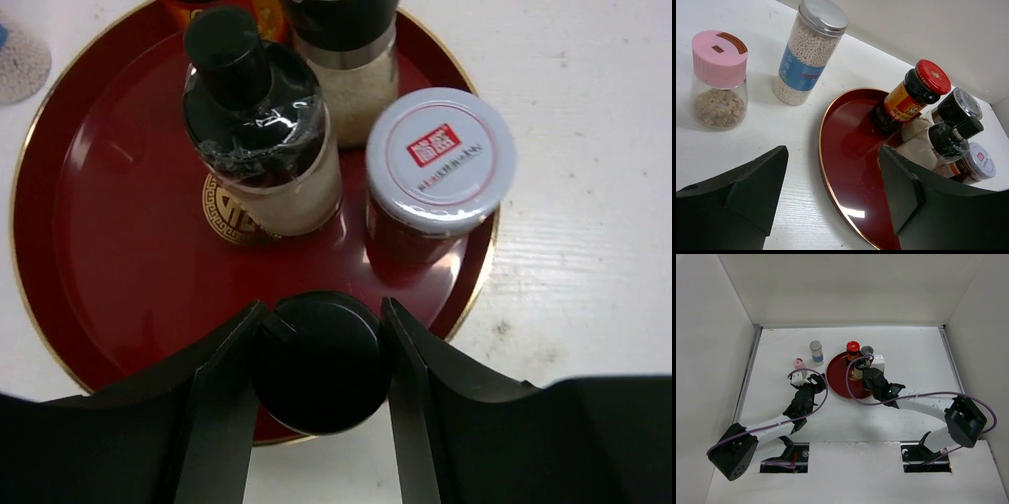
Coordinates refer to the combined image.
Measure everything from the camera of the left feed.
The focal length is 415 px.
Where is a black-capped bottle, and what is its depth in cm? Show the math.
Pixel: (318, 368)
Endpoints: (304, 292), (334, 433)
Size in the image = sqrt((334 - 304)^2 + (433 - 292)^2) = 144 px
Physical size ≈ 4.0 cm
Distance = focal length * physical size / size in the image = 415 * 4.0 / 144 = 11.5 cm
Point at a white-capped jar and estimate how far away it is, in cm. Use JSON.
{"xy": [441, 158], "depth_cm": 16.8}
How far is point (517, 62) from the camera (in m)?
0.28
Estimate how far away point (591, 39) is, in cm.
28.1
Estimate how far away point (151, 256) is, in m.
0.27
